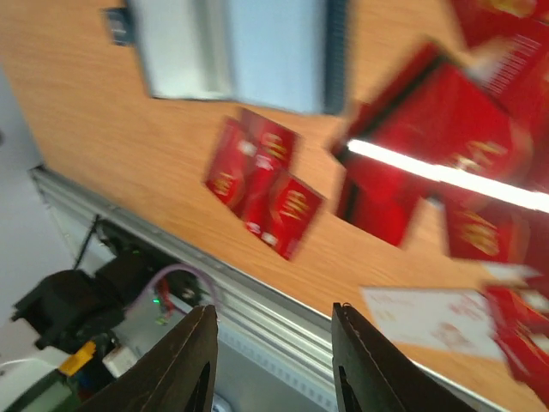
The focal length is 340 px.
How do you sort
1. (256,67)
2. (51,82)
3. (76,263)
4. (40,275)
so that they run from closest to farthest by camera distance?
(256,67)
(51,82)
(76,263)
(40,275)

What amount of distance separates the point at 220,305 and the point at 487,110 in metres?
0.359

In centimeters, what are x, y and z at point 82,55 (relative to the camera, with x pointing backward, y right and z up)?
(-32.6, -18.5, 14.5)

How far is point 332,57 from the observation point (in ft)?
0.582

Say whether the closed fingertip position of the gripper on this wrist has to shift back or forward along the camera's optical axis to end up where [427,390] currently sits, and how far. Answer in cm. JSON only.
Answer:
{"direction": "back", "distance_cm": 4.1}

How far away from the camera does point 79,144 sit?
433 mm

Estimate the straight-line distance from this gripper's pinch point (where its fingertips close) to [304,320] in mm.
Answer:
259

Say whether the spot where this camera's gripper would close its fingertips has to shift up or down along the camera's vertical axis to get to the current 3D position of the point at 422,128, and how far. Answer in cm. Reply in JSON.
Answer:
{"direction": "up", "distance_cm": 7.3}

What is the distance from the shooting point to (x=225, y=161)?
11.08 inches

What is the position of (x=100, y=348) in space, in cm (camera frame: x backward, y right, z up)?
(-86.9, -44.5, -37.8)

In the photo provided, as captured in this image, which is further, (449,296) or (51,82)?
(51,82)

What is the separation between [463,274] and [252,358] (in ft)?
1.058

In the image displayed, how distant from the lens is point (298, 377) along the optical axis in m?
0.397

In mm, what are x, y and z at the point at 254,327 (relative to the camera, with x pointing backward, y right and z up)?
(-402, -21, -148)

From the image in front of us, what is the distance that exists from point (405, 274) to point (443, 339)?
6.0 centimetres

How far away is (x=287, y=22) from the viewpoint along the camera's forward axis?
0.177 meters

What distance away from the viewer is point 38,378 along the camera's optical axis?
14.44 inches

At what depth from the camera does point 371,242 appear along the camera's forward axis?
235mm

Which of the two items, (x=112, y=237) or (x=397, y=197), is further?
(x=112, y=237)

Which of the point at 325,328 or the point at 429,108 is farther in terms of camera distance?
the point at 325,328

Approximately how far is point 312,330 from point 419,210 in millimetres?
188

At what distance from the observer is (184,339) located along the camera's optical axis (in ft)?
0.237

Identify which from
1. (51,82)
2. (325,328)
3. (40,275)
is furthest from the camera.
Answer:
(40,275)

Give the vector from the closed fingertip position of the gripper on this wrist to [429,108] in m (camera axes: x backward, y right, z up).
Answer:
(-0.073, 0.079, 0.082)

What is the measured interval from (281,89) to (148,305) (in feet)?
1.687

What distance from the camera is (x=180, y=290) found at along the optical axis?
45.1 cm

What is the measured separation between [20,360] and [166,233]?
7.51 inches
